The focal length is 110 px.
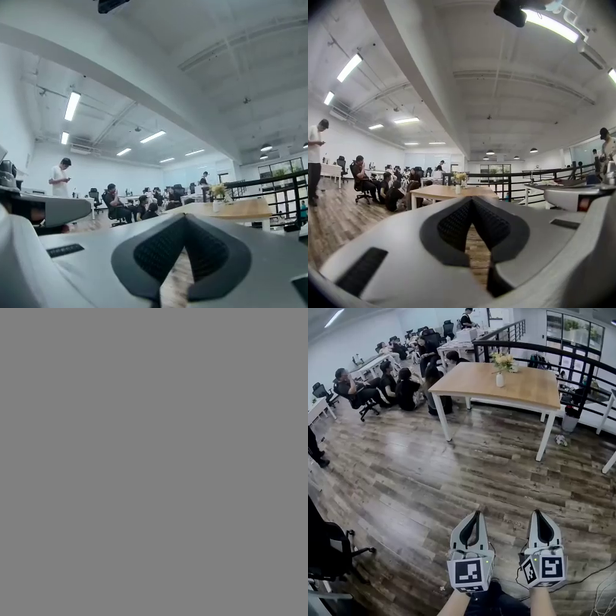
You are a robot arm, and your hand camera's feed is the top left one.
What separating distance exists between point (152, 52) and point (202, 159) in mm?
5907

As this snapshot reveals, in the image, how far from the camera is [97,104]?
3.28 m

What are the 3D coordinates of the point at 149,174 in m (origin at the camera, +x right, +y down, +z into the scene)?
(-0.307, 1.376, 7.987)

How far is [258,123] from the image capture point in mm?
3735

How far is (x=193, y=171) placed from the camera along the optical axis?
6.47 metres

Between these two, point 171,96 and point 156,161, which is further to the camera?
point 156,161

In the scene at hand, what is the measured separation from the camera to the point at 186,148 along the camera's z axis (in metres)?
7.39

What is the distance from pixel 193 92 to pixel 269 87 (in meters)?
2.61

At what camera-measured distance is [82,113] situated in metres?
3.74

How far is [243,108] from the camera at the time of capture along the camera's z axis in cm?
316.3

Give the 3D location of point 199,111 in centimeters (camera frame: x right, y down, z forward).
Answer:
(98.7, -99.0, 237.6)

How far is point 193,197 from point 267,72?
4.03 metres

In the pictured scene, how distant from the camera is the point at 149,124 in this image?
4.64m

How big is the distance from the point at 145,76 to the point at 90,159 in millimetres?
5998

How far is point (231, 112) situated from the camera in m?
3.51

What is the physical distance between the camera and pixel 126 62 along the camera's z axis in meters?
1.20

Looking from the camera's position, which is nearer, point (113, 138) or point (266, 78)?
point (266, 78)

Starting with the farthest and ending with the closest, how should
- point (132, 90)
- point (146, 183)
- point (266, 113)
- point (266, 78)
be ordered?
point (146, 183)
point (266, 113)
point (266, 78)
point (132, 90)

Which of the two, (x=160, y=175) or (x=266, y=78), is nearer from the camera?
(x=266, y=78)

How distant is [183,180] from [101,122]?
5293 mm

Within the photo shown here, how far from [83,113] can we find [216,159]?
640.0 cm

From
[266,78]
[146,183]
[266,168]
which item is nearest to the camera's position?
[266,78]

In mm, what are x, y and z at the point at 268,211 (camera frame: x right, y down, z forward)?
(854, 473, 553)
